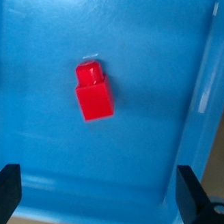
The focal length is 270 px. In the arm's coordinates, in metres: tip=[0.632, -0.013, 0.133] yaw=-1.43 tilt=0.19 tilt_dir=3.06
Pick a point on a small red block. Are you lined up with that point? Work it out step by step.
Small red block: at (94, 93)
Going straight down, the gripper lands at: (108, 114)
Gap right in the image: about -0.013 m
Gap up in the image: about 0.022 m
Image right, in the arm's axes = (cos(yaw), sin(yaw)) = (cos(-1.43), sin(-1.43)) = (0.140, -0.990)
Image up, in the arm's axes = (-sin(yaw), cos(yaw)) = (0.990, 0.140)
Move = gap right * image right + gap up * image up = -0.013 * (0.140, -0.990) + 0.022 * (0.990, 0.140) = (0.020, 0.016) m
New position = tip + move = (0.632, -0.013) + (0.020, 0.016) = (0.652, 0.003) m
Distance to move = sqrt(0.020^2 + 0.016^2) = 0.026 m
Lined up (within 0.02 m)? 0.026 >= 0.02, so no
